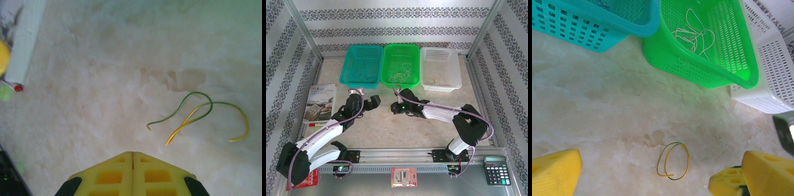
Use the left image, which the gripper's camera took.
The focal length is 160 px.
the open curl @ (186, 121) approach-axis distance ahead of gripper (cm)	6.3
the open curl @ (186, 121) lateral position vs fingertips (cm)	right 5.4
